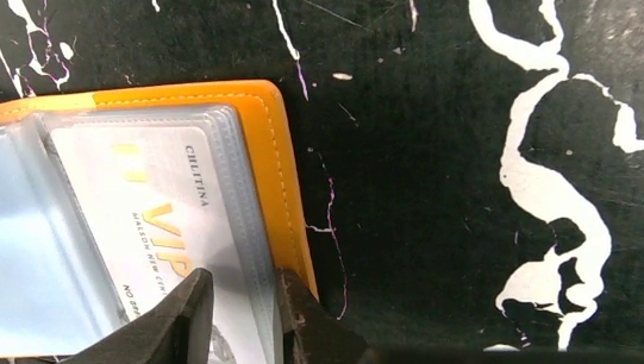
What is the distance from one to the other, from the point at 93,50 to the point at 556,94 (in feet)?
0.378

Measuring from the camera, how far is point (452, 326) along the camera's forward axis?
15.0cm

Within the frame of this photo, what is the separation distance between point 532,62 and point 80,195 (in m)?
0.126

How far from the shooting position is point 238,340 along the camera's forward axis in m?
0.161

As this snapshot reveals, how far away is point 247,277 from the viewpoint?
0.480 feet

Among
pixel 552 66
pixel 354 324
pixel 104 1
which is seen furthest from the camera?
pixel 354 324

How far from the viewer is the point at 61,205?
154 mm

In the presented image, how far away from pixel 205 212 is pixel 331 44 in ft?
0.180

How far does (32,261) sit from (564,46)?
0.162 meters

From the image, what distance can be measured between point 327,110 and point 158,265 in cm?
7.3

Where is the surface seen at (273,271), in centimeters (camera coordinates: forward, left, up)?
(14.8, 1.4, -2.6)

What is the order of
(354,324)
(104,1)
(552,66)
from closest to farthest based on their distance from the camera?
1. (552,66)
2. (104,1)
3. (354,324)

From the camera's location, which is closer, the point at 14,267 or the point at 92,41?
the point at 92,41

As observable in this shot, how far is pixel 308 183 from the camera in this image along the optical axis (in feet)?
0.460

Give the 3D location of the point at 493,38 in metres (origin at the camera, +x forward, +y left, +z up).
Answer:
(0.111, -0.034, 0.029)

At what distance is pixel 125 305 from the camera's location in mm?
172

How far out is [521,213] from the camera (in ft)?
0.419

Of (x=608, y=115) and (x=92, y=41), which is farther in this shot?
(x=92, y=41)

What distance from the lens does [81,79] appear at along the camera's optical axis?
14.4 cm

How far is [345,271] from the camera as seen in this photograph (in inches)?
5.97

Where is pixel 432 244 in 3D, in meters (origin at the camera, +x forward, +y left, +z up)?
(0.139, -0.029, -0.017)

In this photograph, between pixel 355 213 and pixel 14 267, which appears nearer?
pixel 355 213
